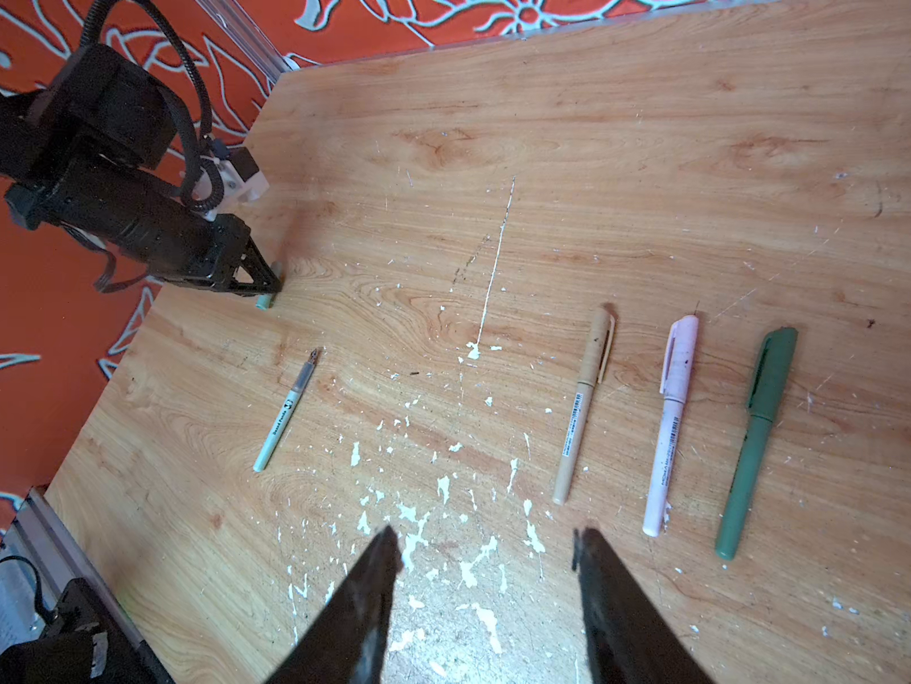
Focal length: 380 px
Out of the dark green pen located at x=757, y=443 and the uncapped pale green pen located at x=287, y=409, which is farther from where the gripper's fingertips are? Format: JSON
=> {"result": "uncapped pale green pen"}
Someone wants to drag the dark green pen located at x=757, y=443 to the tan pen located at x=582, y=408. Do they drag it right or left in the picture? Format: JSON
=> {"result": "left"}
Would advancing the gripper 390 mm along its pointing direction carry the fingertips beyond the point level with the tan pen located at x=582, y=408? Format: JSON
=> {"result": true}
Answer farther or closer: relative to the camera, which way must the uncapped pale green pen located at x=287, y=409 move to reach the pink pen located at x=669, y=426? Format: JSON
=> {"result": "closer"}
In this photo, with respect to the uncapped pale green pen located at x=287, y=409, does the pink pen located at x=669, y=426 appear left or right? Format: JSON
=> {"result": "right"}
